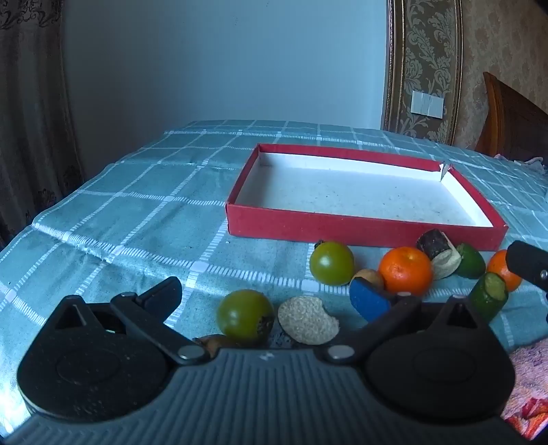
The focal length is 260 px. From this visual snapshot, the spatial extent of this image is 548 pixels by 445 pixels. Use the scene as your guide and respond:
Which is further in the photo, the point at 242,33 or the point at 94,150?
the point at 94,150

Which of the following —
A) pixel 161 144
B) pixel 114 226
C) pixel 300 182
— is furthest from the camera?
pixel 161 144

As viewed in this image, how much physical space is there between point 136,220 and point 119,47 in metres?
0.839

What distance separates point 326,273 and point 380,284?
40 millimetres

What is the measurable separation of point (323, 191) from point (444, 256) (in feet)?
0.557

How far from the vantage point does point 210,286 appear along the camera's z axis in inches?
7.28

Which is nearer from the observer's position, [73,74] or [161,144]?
[161,144]

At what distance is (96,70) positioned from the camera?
68.4 cm

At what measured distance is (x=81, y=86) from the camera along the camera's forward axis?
700 mm

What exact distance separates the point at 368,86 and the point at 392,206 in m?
0.741

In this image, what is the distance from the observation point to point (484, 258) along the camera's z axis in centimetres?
19.9

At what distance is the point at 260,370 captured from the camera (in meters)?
0.054

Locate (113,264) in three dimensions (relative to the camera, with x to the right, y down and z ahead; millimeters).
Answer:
(-139, 43, 200)

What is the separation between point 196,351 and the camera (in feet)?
0.201

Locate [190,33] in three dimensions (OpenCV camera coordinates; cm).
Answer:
(-26.2, -63.3, 68.4)

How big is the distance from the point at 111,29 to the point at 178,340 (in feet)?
3.487

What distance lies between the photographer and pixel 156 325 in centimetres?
7.2

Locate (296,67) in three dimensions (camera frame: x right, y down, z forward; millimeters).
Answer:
(104, -519, 774)

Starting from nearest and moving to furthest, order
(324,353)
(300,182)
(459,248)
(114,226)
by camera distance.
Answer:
1. (324,353)
2. (459,248)
3. (114,226)
4. (300,182)

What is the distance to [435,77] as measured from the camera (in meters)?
0.734

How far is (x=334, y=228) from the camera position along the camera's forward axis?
213 mm

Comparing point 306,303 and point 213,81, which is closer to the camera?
point 306,303

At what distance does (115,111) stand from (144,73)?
0.181 m
